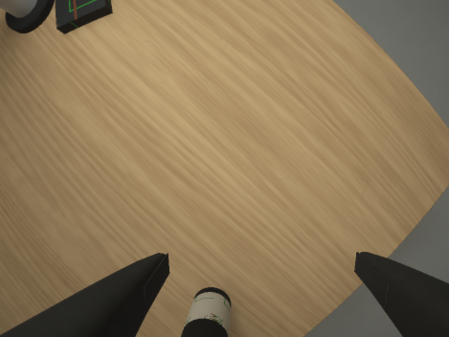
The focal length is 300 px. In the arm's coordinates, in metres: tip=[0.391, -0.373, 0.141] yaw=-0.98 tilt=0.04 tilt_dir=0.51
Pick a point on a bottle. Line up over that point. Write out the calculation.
Bottle: pixel (208, 318)
Going straight down, the gripper lands at: (252, 203)
Gap right in the image ≈ -0.046 m
Gap up in the image ≈ -0.109 m
Image right, in the arm's axes = (cos(yaw), sin(yaw)) = (cos(-0.98), sin(-0.98)) = (0.557, -0.830)
Image up, in the arm's axes = (-sin(yaw), cos(yaw)) = (0.830, 0.557)
Move = gap right × image right + gap up × image up = -0.046 × (0.557, -0.830) + (-0.109) × (0.830, 0.557) = (-0.116, -0.023) m
Target = tip + move = (0.391, -0.373) + (-0.116, -0.023) = (0.275, -0.396) m
Distance to move = √((-0.116)² + (-0.023)²) = 0.118 m
Already lined up (within 0.02 m)? 0.118 ≥ 0.02, so no
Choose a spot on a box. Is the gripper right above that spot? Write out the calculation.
Box: pixel (79, 11)
Going straight down, the gripper lands at: (252, 203)
Gap right in the image ≈ -0.226 m
Gap up in the image ≈ 0.247 m
Image right, in the arm's axes = (cos(yaw), sin(yaw)) = (cos(-0.98), sin(-0.98)) = (0.557, -0.830)
Image up, in the arm's axes = (-sin(yaw), cos(yaw)) = (0.830, 0.557)
Move = gap right × image right + gap up × image up = -0.226 × (0.557, -0.830) + 0.247 × (0.830, 0.557) = (0.079, 0.325) m
Target = tip + move = (0.391, -0.373) + (0.079, 0.325) = (0.470, -0.048) m
Distance to move = √(0.079² + 0.325²) = 0.334 m
Lined up (within 0.02 m)? 0.334 ≥ 0.02, so no
